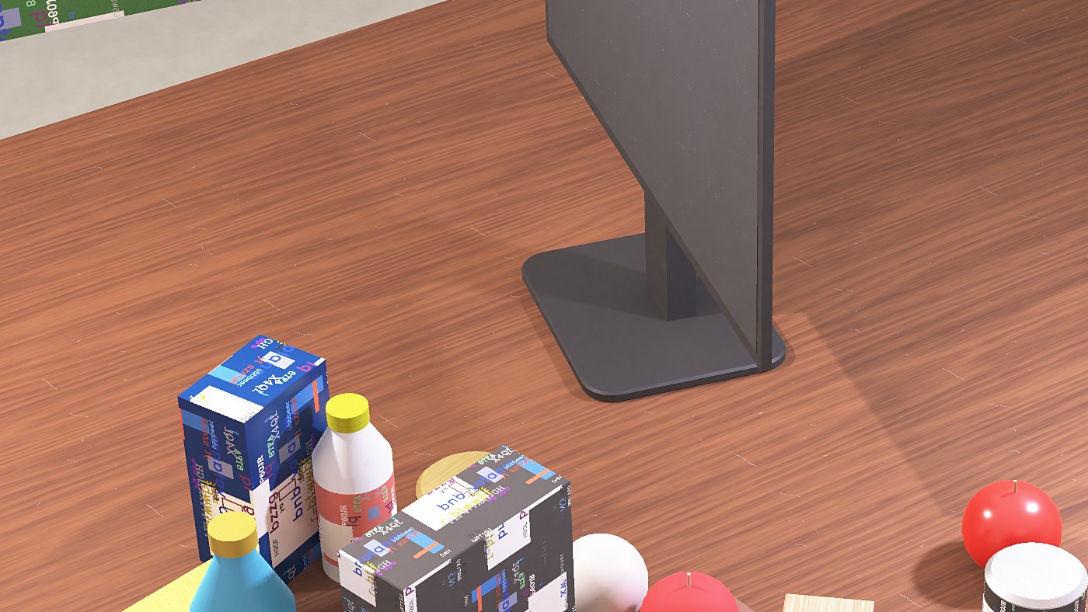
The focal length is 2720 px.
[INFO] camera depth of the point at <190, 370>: 2.20 meters.
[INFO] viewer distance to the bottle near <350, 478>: 1.91 meters.
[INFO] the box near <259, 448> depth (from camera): 1.88 meters.
